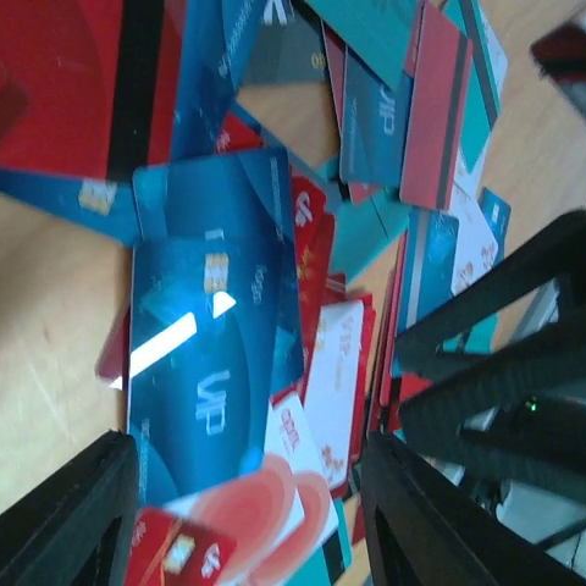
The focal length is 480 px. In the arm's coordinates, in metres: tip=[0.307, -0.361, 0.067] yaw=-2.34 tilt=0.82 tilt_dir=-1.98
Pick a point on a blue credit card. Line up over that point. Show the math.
Blue credit card: pixel (203, 293)
Spot straight below the gripper: (113, 382)
Offset right in the image ≈ 0.027 m
Offset up in the image ≈ 0.023 m
Image right, in the arm's axes = (cos(yaw), sin(yaw)) = (cos(-2.34), sin(-2.34)) = (-0.696, -0.718)
Image up, in the arm's axes = (-sin(yaw), cos(yaw)) = (0.718, -0.696)
Move = offset right × image right + offset up × image up = 0.027 × (-0.696, -0.718) + 0.023 × (0.718, -0.696) = (-0.002, -0.035) m
New position = tip + move = (0.307, -0.361) + (-0.002, -0.035) = (0.305, -0.396) m
Distance to move = √((-0.002)² + (-0.035)²) = 0.035 m
Lined up already (within 0.02 m)? 0.035 ≥ 0.02, so no
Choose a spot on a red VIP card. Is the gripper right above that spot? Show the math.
Red VIP card: pixel (443, 60)
Spot straight below the gripper: (113, 382)
Offset right in the image ≈ 0.171 m
Offset up in the image ≈ 0.115 m
Image right, in the arm's axes = (cos(yaw), sin(yaw)) = (cos(-2.34), sin(-2.34)) = (-0.696, -0.718)
Image up, in the arm's axes = (-sin(yaw), cos(yaw)) = (0.718, -0.696)
Move = offset right × image right + offset up × image up = 0.171 × (-0.696, -0.718) + 0.115 × (0.718, -0.696) = (-0.036, -0.203) m
New position = tip + move = (0.307, -0.361) + (-0.036, -0.203) = (0.271, -0.564) m
Distance to move = √((-0.036)² + (-0.203)²) = 0.206 m
Lined up (within 0.02 m)? 0.206 ≥ 0.02, so no
